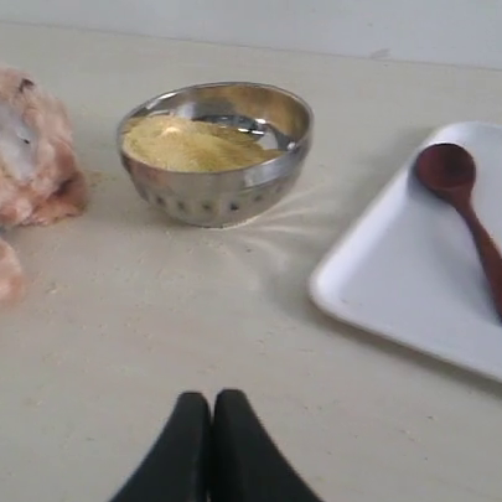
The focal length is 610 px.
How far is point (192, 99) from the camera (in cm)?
48.2
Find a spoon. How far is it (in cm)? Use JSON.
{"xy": [445, 170], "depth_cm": 45.0}
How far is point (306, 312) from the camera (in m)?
0.370
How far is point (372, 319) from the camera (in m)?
0.359
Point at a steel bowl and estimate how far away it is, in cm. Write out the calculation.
Pixel: (216, 198)
Opposite edges: (120, 154), (306, 154)
Size in pixels = 306 - 120 = 186 px
Real size ≈ 12.4 cm
Depth = focal length * real size / size in pixels = 610 * 12.4 / 186 = 40.7 cm
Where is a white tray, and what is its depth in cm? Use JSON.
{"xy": [400, 278], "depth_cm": 38.5}
